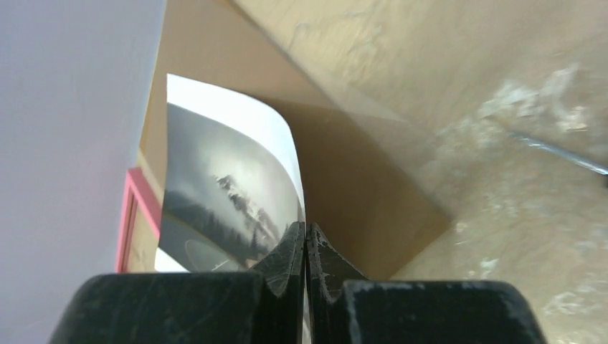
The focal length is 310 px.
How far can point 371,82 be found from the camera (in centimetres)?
21.1

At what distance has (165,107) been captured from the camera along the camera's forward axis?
429mm

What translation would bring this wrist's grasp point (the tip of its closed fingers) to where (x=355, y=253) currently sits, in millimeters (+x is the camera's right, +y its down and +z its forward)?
(38, 34, 95)

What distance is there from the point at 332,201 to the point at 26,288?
31.43 inches

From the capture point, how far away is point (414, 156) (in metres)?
0.199

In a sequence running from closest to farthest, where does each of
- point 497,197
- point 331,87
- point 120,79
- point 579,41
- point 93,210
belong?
1. point 579,41
2. point 497,197
3. point 331,87
4. point 120,79
5. point 93,210

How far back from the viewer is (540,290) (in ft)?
0.534

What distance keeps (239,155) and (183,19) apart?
0.190 metres

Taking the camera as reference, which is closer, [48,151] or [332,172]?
[332,172]

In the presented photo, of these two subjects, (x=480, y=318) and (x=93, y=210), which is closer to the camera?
(x=480, y=318)

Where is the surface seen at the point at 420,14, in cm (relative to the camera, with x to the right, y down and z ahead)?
(6.5, -9.6, 18.3)

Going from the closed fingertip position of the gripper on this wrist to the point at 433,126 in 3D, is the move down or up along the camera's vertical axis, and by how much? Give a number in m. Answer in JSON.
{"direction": "up", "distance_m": 0.056}

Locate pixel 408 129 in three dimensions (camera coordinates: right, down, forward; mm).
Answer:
(63, -30, 199)

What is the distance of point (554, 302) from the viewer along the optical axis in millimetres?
159

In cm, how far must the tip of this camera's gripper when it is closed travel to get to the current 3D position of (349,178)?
9.7

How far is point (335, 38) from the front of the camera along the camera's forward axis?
0.740ft

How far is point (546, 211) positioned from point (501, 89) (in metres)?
0.066

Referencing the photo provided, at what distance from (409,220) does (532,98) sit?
0.321 ft

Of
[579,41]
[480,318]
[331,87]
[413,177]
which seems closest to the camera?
[480,318]

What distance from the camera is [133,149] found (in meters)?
0.550

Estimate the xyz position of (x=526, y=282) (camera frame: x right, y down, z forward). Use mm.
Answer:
(117, 57, 166)

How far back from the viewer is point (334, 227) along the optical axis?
25.4 cm

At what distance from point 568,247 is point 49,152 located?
0.610 metres

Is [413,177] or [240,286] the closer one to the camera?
[240,286]

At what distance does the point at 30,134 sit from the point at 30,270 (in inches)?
15.09

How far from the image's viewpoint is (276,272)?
8.4 centimetres

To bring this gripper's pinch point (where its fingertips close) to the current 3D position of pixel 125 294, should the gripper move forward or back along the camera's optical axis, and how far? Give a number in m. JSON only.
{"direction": "back", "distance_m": 0.115}
